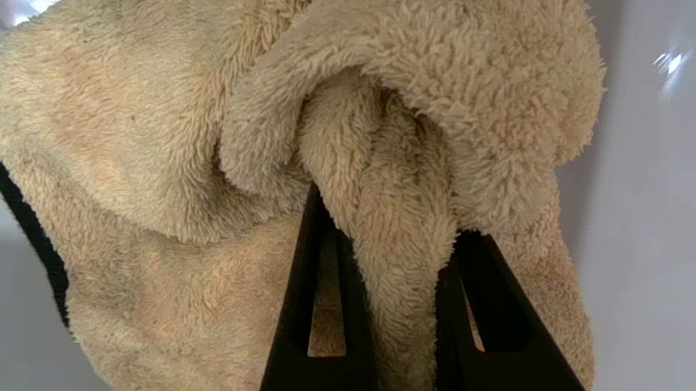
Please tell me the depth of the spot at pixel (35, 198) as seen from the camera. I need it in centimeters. I'd say 12.8 cm.
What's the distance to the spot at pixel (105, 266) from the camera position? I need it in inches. Roughly 5.3 in.
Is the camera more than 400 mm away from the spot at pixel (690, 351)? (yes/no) no
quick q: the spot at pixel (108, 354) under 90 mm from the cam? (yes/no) no
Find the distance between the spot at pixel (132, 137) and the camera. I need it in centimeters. Estimated at 11.3 cm.
